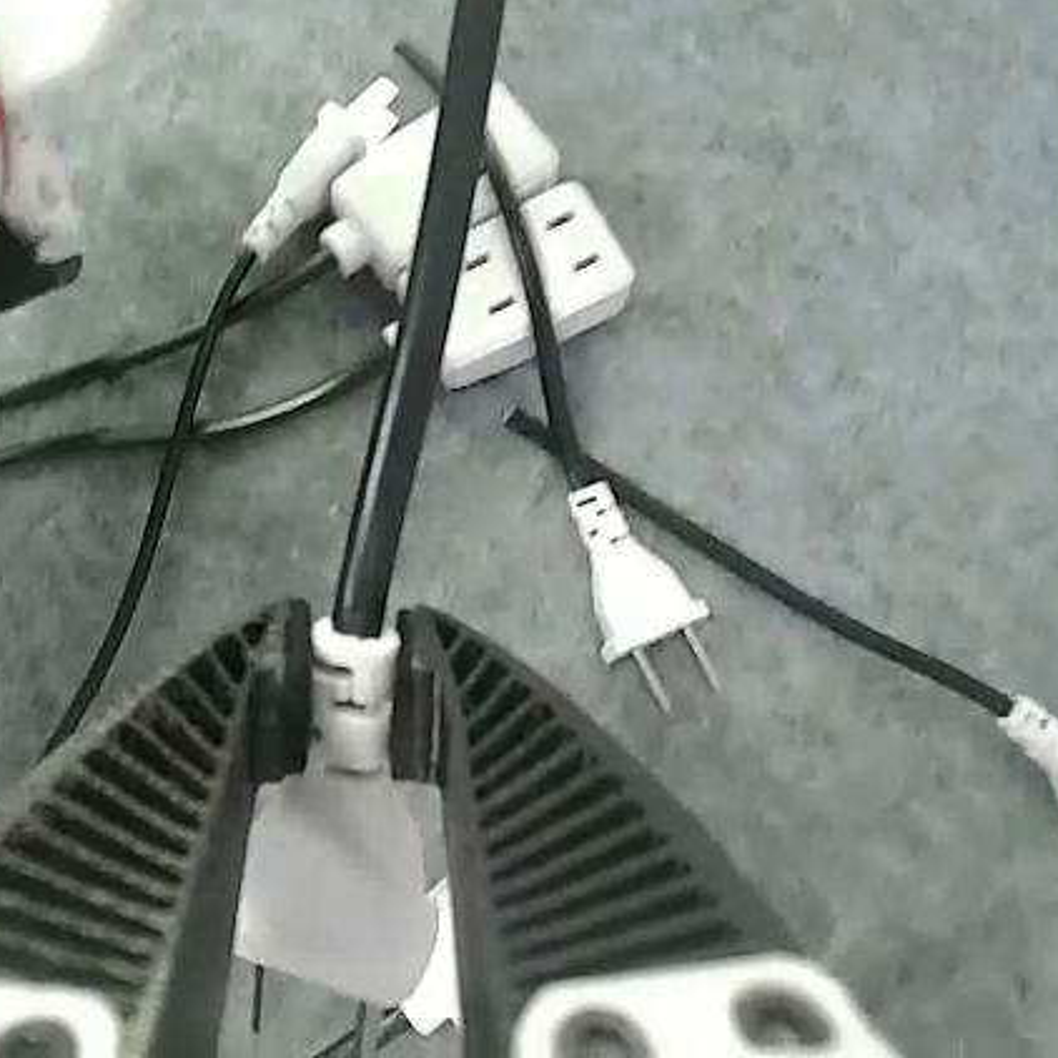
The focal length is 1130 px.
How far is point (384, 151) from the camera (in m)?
0.27
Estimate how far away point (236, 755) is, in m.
0.10
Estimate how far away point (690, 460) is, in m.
0.28
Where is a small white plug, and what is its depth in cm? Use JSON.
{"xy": [643, 600], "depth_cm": 25.4}
